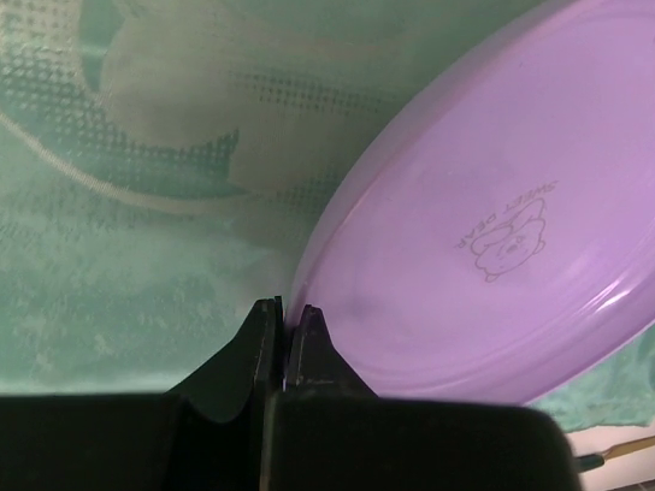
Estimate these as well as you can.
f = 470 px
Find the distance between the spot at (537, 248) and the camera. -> About 7.2 inches
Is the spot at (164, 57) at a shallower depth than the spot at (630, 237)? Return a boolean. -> True
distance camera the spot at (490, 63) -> About 4.5 inches
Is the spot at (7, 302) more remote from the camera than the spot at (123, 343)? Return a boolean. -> False
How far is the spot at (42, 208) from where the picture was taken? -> About 5.2 inches
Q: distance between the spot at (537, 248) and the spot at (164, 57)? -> About 5.7 inches
